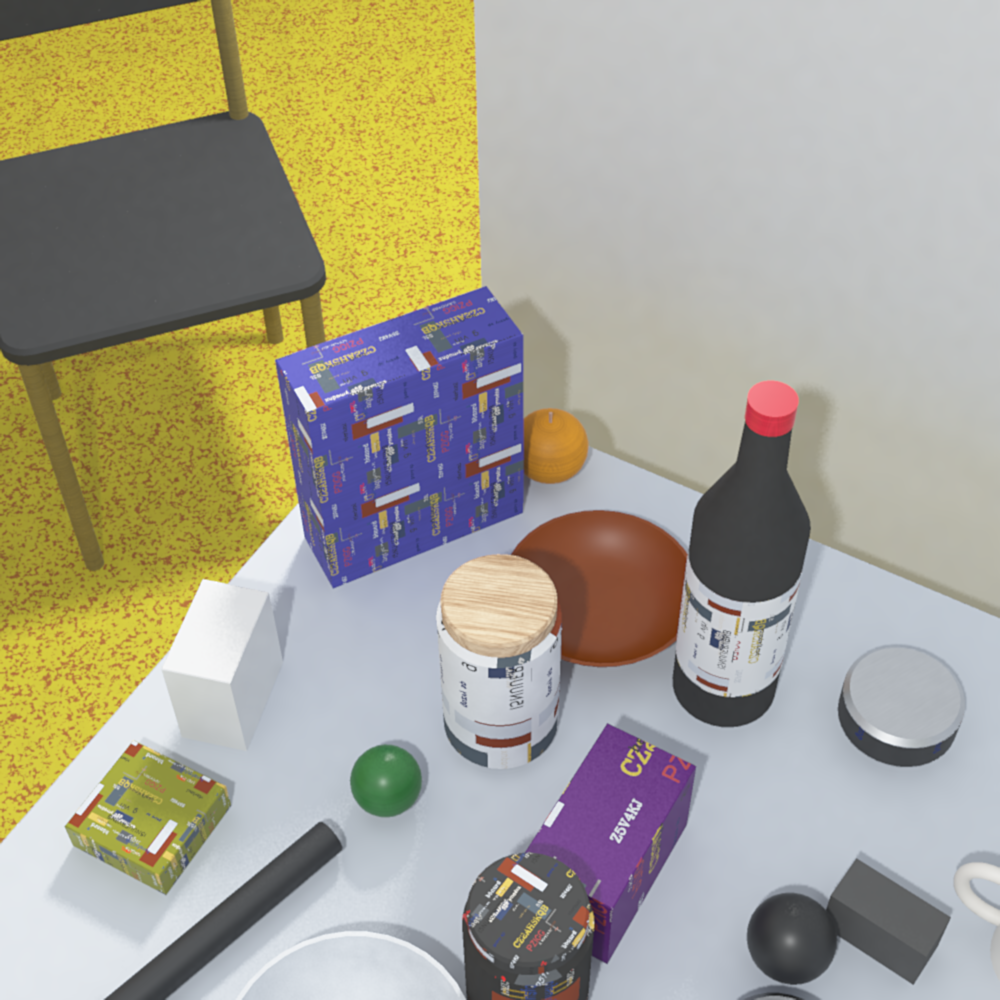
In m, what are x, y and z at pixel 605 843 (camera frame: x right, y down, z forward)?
(0.066, 0.216, 0.998)

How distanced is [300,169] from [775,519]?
7.189 ft

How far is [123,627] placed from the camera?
7.615 feet

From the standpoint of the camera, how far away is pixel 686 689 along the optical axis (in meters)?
1.14

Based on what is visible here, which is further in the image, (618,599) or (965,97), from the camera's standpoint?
(618,599)

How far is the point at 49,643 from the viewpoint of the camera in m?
2.30

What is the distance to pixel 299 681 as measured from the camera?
3.854ft

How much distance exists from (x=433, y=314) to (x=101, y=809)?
414mm

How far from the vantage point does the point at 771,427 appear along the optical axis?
93.8 centimetres

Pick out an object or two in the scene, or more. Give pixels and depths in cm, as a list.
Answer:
- box (148, 816): 107.1 cm
- ball (791, 938): 98.3 cm

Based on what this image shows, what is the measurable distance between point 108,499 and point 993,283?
1644 millimetres

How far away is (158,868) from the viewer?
1.05m

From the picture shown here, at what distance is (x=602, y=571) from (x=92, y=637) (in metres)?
1.28

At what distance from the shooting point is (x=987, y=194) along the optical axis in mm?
1119

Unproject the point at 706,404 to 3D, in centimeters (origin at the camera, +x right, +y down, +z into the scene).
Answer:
(18.4, -8.5, 141.8)

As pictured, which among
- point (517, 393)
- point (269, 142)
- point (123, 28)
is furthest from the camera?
point (123, 28)

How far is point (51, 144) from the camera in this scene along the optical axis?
307.0 centimetres

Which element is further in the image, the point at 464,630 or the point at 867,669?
the point at 867,669
